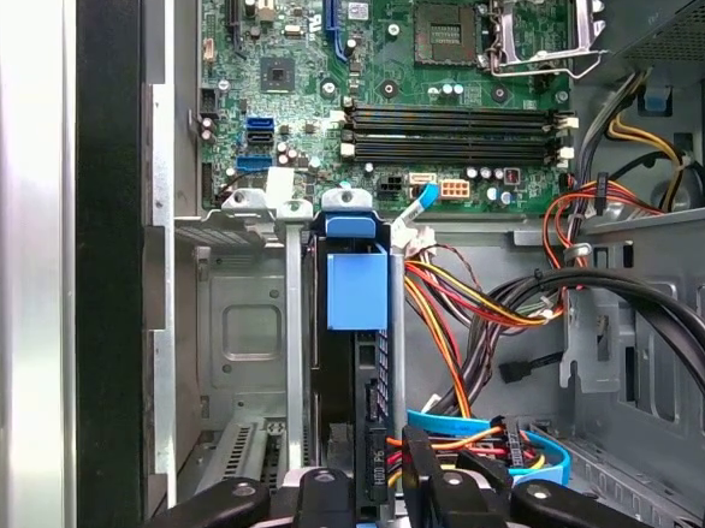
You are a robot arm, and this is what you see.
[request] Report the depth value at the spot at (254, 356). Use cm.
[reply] approx. 30.8 centimeters
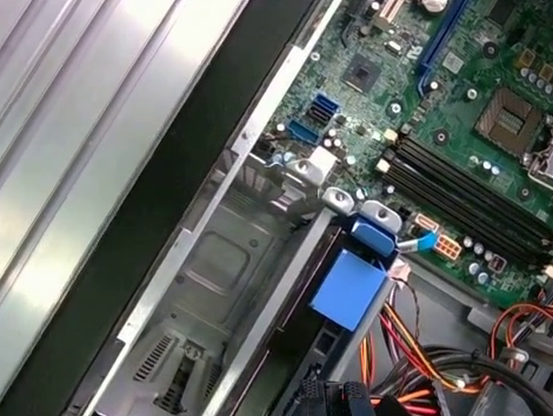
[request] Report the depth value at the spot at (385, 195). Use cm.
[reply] approx. 31.6 centimeters
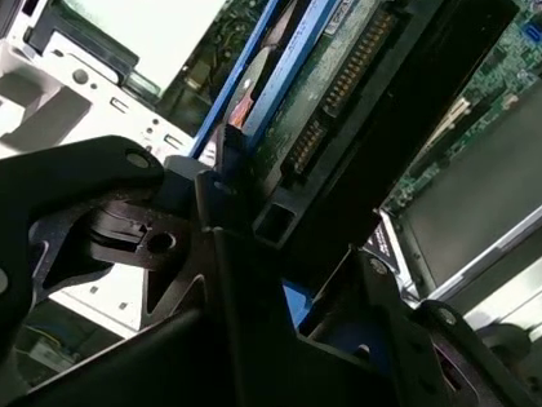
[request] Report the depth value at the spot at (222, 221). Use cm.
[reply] approx. 10.5 centimeters
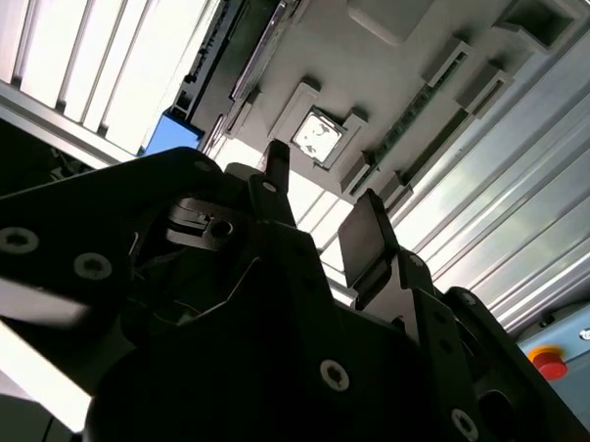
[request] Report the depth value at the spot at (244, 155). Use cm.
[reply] approx. 35.5 centimeters
